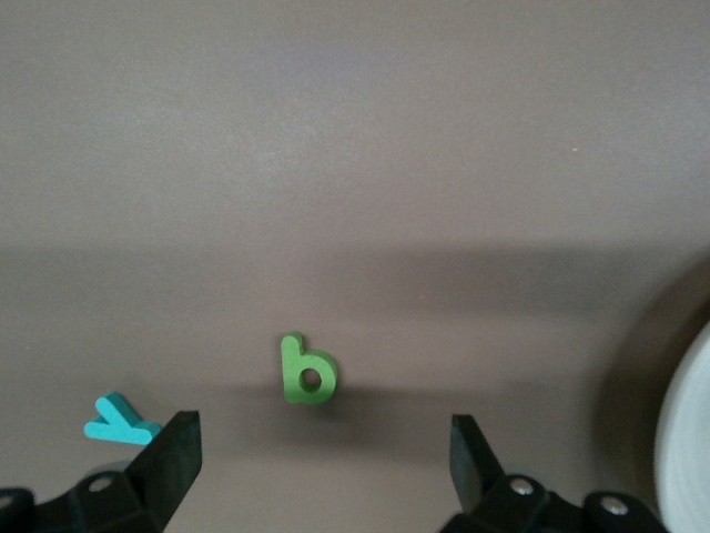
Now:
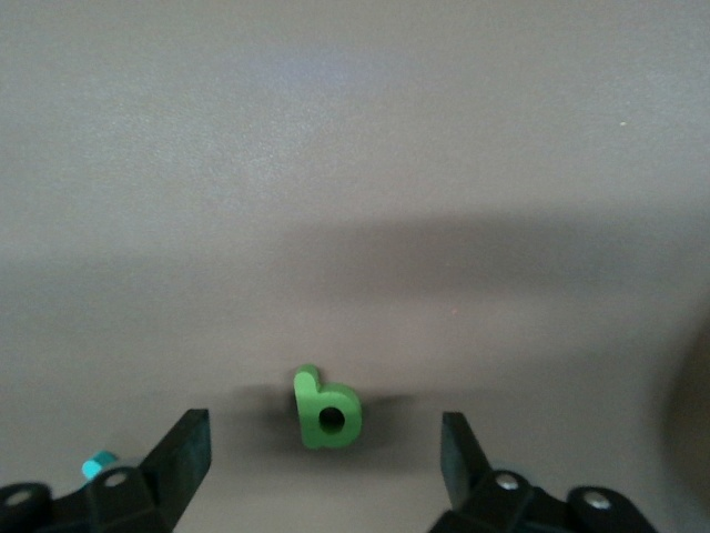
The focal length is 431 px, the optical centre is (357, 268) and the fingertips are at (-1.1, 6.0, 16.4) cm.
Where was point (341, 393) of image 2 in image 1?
[321, 358]
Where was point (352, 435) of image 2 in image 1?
[326, 395]
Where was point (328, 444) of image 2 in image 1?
[306, 401]
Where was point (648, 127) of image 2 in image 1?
[595, 154]
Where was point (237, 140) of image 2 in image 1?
[252, 136]
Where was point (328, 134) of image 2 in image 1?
[328, 138]
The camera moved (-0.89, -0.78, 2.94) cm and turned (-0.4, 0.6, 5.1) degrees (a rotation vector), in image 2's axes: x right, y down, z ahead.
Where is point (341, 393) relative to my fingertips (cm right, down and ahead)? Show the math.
Same point in image 1: (321, 358)
Lens distortion: small
Without the rotation = (321, 358) rotated by (0.4, -0.6, -5.1) degrees = (325, 358)
Parallax in y = 358 − 393 = -35 px
Pixels from centre = 358 − 268 = 90 px
Depth = (focal length × move down − pixels from centre × move ahead) ÷ parallax = (431 × (-0.78) − 90 × 2.94) ÷ (-35) = (-336.18 − 264.6) ÷ (-35) = -600.78 ÷ (-35) = 17.2 cm
Right of the camera = (x − centre x) × depth ÷ focal length = (341 − 357) × 17.2 ÷ 431 = -0.6 cm
Down from the camera = (y − centre y) × depth ÷ focal length = (393 − 268) × 17.2 ÷ 431 = 5.0 cm
Offset = (right, down, depth) − fingertips = (-0.6, 5.0, 17.2) − (-1.1, 6.0, 16.4) = (0.5, -1.0, 0.8) cm
Between the fingers? maybe
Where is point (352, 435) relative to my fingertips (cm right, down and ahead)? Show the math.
Same point in image 1: (326, 395)
Lens distortion: small
Without the rotation = (326, 395) rotated by (0.4, -0.6, -5.1) degrees = (333, 394)
Parallax in y = 394 − 435 = -41 px
Pixels from centre = 394 − 268 = 126 px
Depth = (focal length × move down − pixels from centre × move ahead) ÷ parallax = (431 × (-0.78) − 126 × 2.94) ÷ (-41) = (-336.18 − 370.44) ÷ (-41) = -706.62 ÷ (-41) = 17.2 cm
Right of the camera = (x − centre x) × depth ÷ focal length = (352 − 357) × 17.2 ÷ 431 = -0.2 cm
Down from the camera = (y − centre y) × depth ÷ focal length = (435 − 268) × 17.2 ÷ 431 = 6.7 cm
Offset = (right, down, depth) − fingertips = (-0.2, 6.7, 17.2) − (-1.1, 6.0, 16.4) = (0.9, 0.7, 0.8) cm
Between the fingers? maybe
